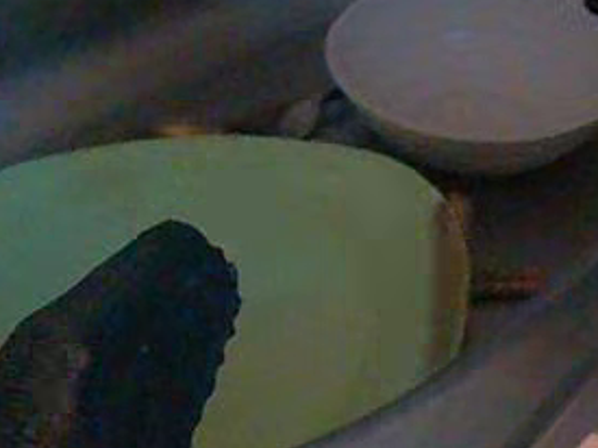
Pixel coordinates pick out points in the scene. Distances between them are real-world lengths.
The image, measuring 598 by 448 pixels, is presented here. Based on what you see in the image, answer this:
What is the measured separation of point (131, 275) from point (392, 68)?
37.0 cm

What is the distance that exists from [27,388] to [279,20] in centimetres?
44.8

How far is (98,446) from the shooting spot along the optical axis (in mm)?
72

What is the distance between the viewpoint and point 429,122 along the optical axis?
41.8 centimetres

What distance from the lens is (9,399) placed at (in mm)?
71

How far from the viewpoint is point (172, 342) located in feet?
0.29

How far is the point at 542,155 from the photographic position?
39.3 centimetres

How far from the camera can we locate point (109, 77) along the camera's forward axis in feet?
1.54

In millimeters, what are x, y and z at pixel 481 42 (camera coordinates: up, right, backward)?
(96, 96, -453)

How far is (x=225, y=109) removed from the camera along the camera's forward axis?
462 millimetres

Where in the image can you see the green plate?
(307, 281)

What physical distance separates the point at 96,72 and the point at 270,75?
0.290 feet

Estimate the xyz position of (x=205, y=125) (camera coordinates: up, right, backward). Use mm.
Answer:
(50, -46, -456)

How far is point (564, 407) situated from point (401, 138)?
291mm

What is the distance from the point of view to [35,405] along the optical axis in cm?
7.0
